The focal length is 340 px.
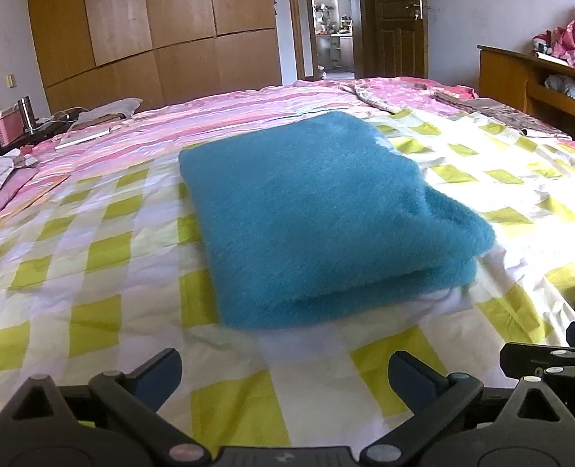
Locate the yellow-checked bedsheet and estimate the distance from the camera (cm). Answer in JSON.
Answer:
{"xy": [71, 255], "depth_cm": 33.4}

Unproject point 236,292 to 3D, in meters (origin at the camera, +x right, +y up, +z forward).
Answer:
(-0.032, -0.036, 0.203)

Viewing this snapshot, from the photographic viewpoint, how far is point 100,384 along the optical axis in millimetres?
80

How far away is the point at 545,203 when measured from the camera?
351 mm

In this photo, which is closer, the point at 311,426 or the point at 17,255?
the point at 311,426

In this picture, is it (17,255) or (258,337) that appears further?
(17,255)

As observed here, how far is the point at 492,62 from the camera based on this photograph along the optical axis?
4.211 ft

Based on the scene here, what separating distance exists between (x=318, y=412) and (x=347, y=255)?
101mm

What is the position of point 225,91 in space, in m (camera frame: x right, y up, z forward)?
(-0.418, 0.992, 2.160)

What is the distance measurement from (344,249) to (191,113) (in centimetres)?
88.3

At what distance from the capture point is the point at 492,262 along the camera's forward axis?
0.266 meters

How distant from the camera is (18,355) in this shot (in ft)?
0.714

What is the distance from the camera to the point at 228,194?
0.892ft

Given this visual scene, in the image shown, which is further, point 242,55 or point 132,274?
point 242,55

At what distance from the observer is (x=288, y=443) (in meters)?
0.158

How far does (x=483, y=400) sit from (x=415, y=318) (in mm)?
157

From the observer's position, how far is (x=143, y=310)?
0.836 ft

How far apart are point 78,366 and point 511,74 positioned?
178.6cm
